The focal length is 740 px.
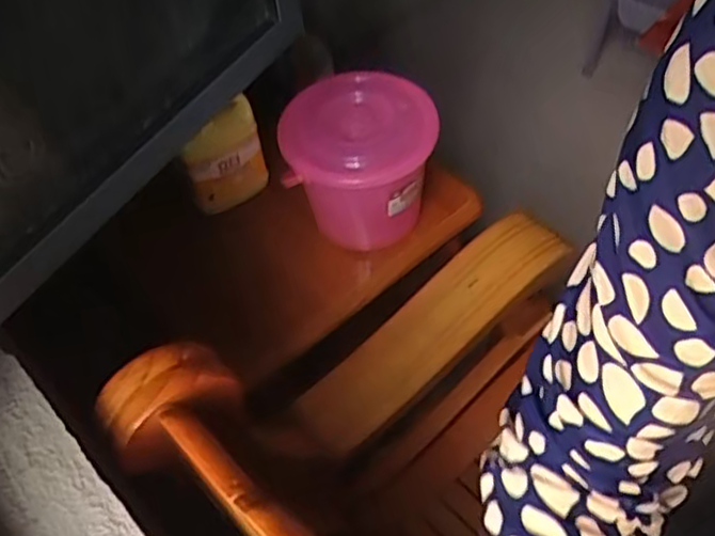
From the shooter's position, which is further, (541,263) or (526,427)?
(541,263)

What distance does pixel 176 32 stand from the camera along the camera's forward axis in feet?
2.328

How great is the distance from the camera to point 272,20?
780mm

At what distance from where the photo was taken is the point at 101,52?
68.2 centimetres

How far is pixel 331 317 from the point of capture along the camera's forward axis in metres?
1.248

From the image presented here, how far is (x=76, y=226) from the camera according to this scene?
634 millimetres

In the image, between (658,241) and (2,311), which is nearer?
(658,241)

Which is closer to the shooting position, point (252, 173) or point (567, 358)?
point (567, 358)

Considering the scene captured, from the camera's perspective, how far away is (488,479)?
1.146 ft

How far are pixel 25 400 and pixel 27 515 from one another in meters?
0.104

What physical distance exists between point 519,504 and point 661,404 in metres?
0.082

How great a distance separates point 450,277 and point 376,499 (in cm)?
38.8

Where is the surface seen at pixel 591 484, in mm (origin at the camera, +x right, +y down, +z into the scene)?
(100, 93, 319)

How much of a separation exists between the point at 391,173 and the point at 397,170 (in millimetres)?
13

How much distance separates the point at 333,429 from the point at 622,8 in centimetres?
149.4

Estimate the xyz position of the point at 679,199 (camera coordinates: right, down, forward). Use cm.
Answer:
(10.7, -2.3, 24.8)

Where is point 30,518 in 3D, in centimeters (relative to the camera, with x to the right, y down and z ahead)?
(-25.4, 19.4, 57.8)

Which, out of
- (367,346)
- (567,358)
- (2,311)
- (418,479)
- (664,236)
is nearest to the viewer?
(664,236)

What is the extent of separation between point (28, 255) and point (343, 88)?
2.257 feet

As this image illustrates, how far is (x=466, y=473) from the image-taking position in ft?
4.300

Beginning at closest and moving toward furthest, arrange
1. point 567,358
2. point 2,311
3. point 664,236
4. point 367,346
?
point 664,236, point 567,358, point 2,311, point 367,346

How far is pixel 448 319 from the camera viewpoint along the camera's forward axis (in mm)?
1149

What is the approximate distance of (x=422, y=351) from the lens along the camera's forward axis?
112.7cm
